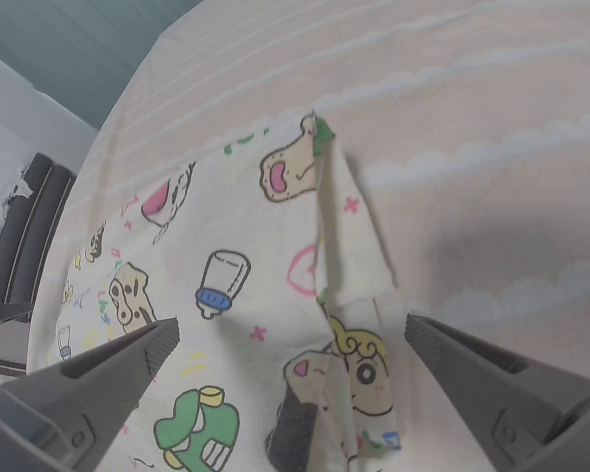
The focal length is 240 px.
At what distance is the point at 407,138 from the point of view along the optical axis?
0.416 feet

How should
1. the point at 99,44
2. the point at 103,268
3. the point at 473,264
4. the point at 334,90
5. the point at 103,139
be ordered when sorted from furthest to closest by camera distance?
the point at 99,44 → the point at 103,139 → the point at 334,90 → the point at 103,268 → the point at 473,264

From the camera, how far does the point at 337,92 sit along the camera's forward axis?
0.163 m

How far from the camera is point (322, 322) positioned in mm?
93

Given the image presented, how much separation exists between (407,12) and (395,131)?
16.5 cm

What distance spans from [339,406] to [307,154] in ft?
0.337

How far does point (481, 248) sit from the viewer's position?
0.094 metres

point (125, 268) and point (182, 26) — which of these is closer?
point (125, 268)

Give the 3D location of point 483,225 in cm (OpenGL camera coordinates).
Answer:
(8.9, 0.3, -9.6)

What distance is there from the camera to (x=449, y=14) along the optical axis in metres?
0.140

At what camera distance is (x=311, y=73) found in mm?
185

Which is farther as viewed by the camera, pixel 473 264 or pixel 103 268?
pixel 103 268

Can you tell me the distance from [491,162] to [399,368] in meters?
0.111

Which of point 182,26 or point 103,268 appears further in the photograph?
point 182,26

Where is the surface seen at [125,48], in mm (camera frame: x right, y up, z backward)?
(-1132, 1201, -1065)

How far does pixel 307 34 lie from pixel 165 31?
1.087 metres

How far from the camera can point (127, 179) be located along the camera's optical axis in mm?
280

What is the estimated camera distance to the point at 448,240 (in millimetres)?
102

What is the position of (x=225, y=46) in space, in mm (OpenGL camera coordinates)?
(-116, 309, -311)

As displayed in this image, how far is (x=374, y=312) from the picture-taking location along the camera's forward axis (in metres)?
0.106

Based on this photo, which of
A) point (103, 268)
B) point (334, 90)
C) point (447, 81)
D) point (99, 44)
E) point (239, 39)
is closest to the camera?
point (447, 81)

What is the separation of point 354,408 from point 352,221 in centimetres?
8.3

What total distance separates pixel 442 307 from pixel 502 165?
0.079 m
